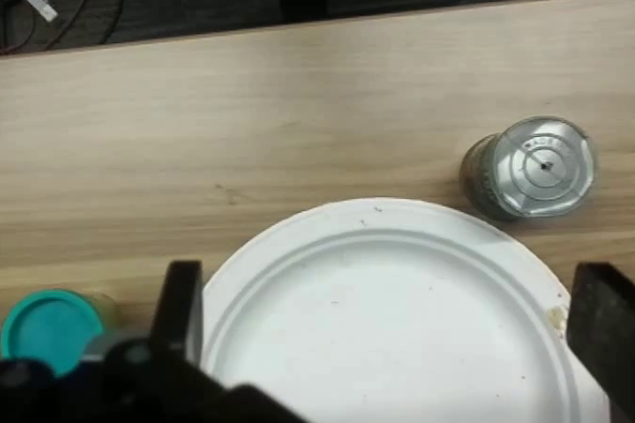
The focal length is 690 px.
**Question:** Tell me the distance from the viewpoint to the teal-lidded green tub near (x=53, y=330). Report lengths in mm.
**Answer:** 328 mm.

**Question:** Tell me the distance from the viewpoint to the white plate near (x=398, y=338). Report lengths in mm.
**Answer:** 360 mm.

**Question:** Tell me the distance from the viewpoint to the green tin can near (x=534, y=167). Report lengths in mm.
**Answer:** 298 mm.

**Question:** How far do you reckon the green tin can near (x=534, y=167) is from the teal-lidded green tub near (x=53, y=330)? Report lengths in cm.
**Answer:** 23.2 cm.

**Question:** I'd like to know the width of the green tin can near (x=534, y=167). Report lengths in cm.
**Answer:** 4.3 cm.

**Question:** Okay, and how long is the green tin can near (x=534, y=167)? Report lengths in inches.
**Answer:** 2.5 in.

